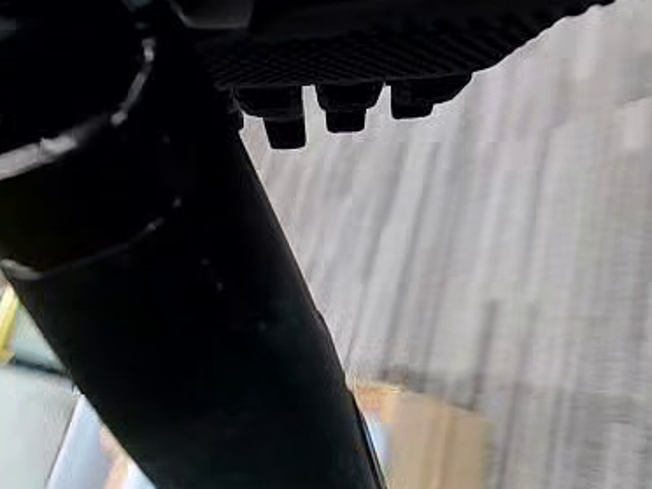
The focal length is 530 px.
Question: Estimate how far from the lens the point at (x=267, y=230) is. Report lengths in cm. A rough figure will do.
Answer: 6 centimeters

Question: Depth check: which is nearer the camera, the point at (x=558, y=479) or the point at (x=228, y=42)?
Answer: the point at (x=228, y=42)

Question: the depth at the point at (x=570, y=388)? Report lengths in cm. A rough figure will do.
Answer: 67 centimeters

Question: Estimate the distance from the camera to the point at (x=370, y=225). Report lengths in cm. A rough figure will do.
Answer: 115 centimeters

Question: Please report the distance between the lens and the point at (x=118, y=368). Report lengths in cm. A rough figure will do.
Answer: 6 centimeters

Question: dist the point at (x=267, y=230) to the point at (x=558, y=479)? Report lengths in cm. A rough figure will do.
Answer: 70 centimeters

